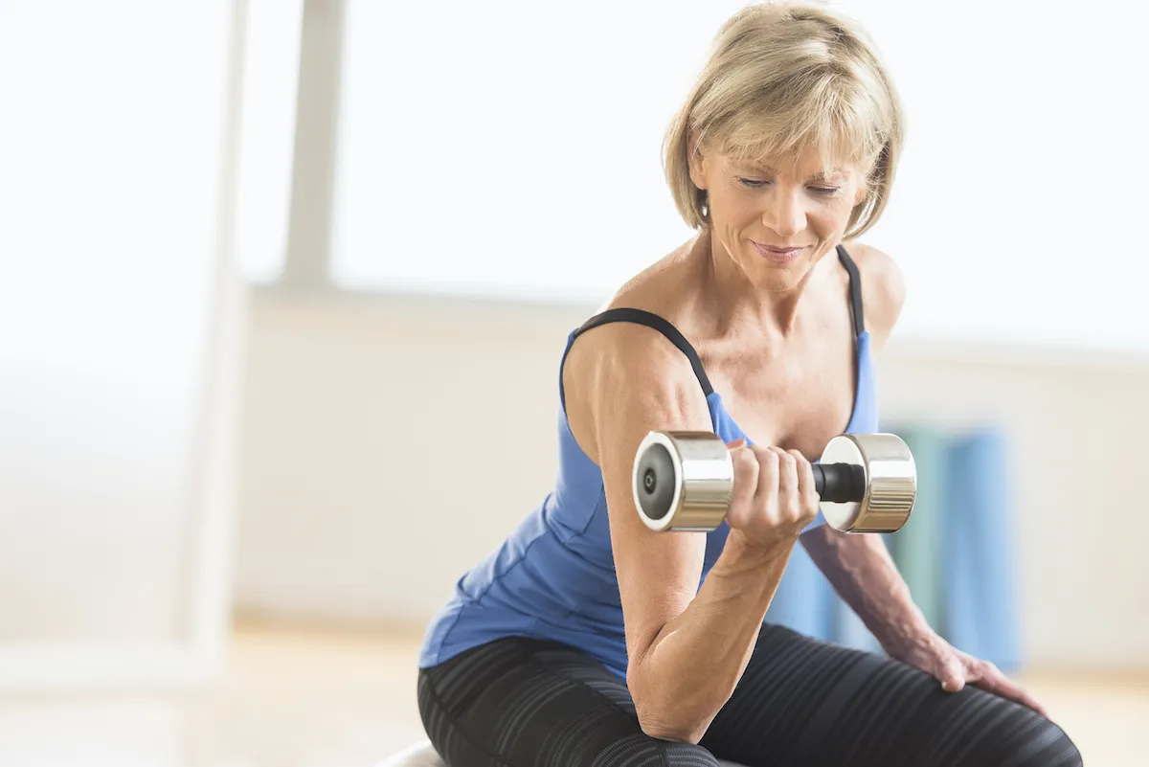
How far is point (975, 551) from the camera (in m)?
5.53
